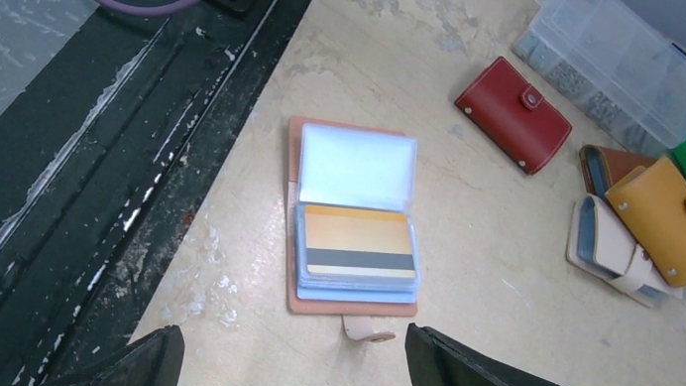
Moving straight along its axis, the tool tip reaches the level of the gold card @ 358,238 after 16 cm.
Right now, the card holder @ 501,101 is 37 cm from the gripper tips.
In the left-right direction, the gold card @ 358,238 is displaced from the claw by 5 cm right.
